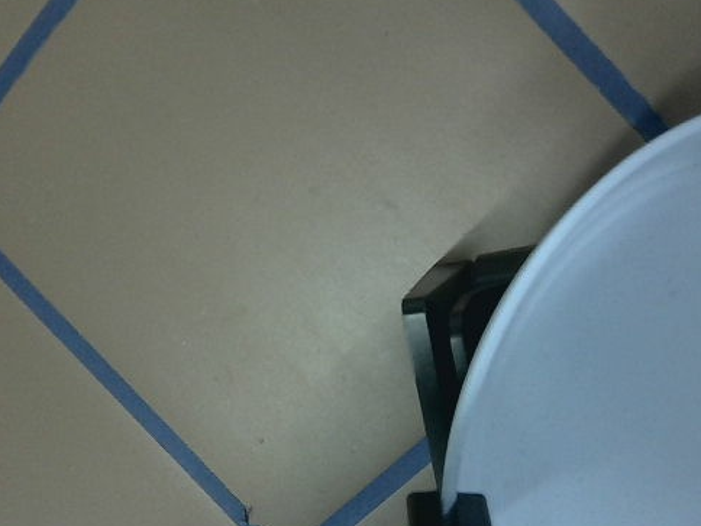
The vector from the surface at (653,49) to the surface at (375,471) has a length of 20 cm.
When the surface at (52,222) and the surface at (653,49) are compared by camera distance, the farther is the surface at (52,222).
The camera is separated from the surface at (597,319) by 19 cm.
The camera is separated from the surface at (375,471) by 28 cm.
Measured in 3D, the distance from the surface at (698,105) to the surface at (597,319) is 10 cm.
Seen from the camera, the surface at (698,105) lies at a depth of 23 cm.
